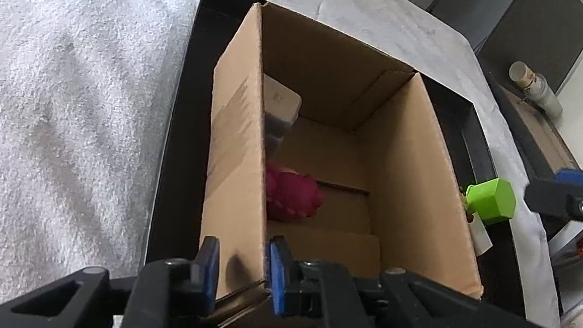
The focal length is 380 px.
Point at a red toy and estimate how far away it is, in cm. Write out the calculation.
Position in the image: (292, 195)
Opposite edges: (294, 172), (294, 221)
Apparent span = 221 - 172 = 49 px
Real span ≈ 3.4 cm
Depth = focal length × real span / apparent span = 380 × 3.4 / 49 = 26.4 cm
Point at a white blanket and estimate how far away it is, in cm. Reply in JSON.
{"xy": [0, 46], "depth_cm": 26.0}
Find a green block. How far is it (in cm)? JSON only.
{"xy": [491, 200], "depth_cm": 35.6}
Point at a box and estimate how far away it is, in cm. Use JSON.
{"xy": [237, 132], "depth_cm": 19.8}
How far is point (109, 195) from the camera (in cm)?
23.6
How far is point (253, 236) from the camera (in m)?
0.149
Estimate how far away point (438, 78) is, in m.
0.565
